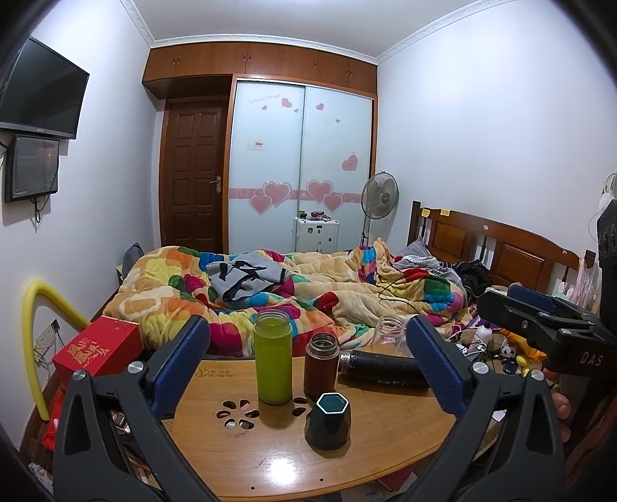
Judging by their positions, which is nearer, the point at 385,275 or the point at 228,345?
the point at 228,345

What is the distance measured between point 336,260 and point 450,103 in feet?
4.664

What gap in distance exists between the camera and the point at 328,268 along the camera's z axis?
1.231 metres

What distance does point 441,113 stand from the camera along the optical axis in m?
1.359

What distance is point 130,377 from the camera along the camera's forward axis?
60 mm

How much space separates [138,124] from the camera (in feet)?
5.497

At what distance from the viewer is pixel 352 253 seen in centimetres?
129.1

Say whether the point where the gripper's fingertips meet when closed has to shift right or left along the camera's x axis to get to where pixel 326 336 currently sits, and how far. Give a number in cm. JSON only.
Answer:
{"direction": "right", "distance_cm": 3.0}

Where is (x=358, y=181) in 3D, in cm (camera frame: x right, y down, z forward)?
(53.2, -71.9, 240.0)

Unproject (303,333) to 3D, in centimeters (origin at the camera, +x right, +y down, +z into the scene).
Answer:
(-1.4, 25.3, 69.0)

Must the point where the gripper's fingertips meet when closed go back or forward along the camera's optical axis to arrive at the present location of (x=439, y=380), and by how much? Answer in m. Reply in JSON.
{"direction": "back", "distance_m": 0.052}

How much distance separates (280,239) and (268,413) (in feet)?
6.794

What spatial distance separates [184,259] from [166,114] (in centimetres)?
228.0

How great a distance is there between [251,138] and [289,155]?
402 millimetres

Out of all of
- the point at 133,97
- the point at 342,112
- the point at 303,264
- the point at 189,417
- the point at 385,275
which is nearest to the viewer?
the point at 189,417

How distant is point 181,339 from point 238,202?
2225mm

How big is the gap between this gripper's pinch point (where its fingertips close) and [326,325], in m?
0.655

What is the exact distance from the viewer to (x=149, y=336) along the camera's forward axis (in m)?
0.541

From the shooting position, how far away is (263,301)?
827 millimetres

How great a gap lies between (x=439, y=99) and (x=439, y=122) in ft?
0.685

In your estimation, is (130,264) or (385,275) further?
(130,264)

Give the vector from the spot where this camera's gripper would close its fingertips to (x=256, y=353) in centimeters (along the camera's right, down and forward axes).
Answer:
(-8.2, 12.9, 21.1)

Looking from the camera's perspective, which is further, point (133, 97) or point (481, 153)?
point (133, 97)

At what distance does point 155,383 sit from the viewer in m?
0.064

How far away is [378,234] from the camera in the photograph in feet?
7.820

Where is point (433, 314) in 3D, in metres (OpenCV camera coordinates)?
(0.514, 0.265, 0.853)

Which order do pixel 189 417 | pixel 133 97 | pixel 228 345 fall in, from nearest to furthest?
pixel 189 417, pixel 228 345, pixel 133 97
